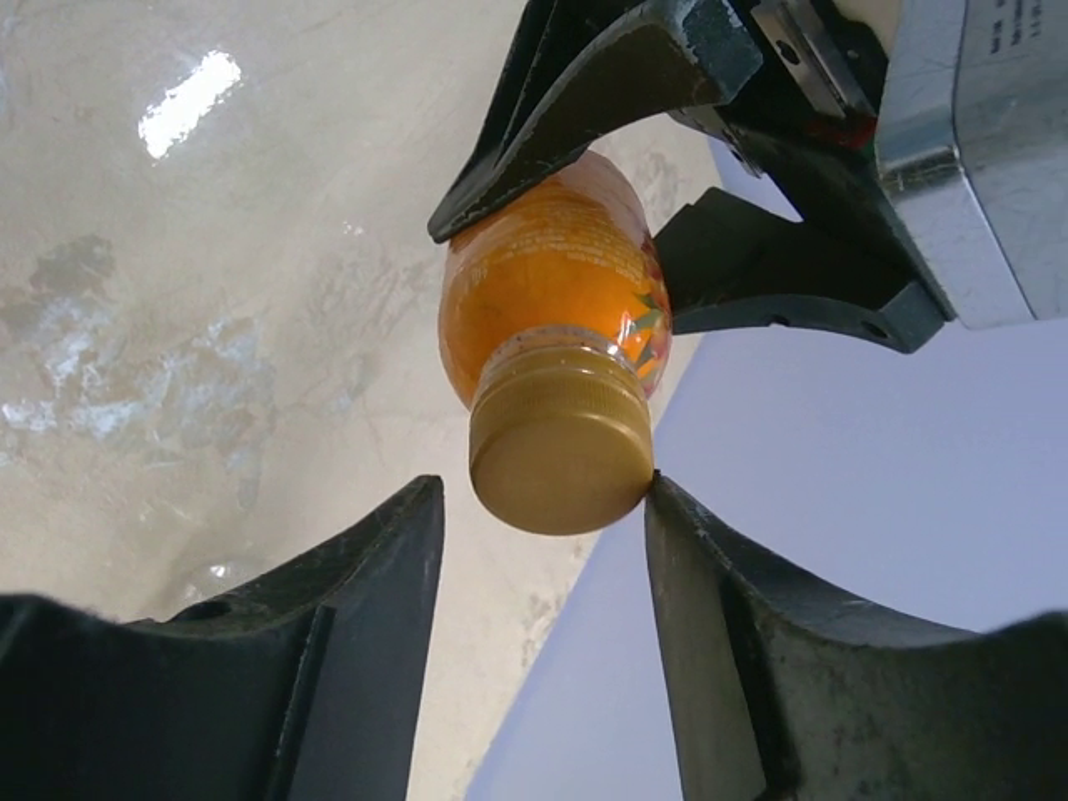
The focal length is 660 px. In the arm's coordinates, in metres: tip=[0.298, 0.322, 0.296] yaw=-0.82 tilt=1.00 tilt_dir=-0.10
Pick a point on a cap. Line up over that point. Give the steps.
Cap: pixel (559, 454)
Going straight down, the gripper lands at: (541, 489)
Gap right in the picture ≈ -0.007 m (as if seen from straight overhead; perspective puts the point's pixel right of the landing spot)
Gap up in the picture ≈ 0.013 m
Picture right, in the arm's axes = (cos(yaw), sin(yaw)) = (cos(-0.82), sin(-0.82)) = (0.682, -0.731)
Picture up, in the arm's axes = (-sin(yaw), cos(yaw)) = (0.731, 0.682)
Move = gap right × picture right + gap up × picture up = -0.007 × (0.682, -0.731) + 0.013 × (0.731, 0.682) = (0.005, 0.014) m
Target = tip + move = (0.298, 0.322) + (0.005, 0.014) = (0.303, 0.336) m
Length of the move = √(0.005² + 0.014²) = 0.015 m
Lined up already (within 0.02 m)? 0.015 < 0.02, so yes
